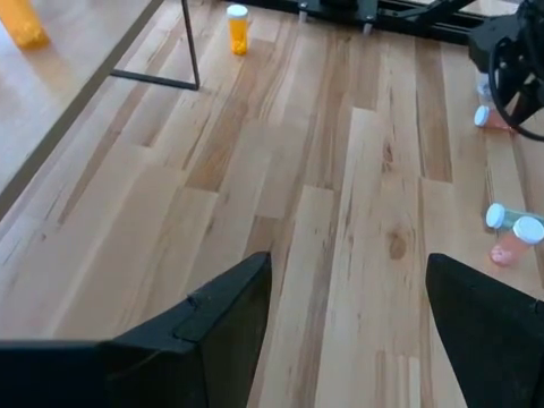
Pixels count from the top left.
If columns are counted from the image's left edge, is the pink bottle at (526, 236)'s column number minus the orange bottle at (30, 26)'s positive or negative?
positive
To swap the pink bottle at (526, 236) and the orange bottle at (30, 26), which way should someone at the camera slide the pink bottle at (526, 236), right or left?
left
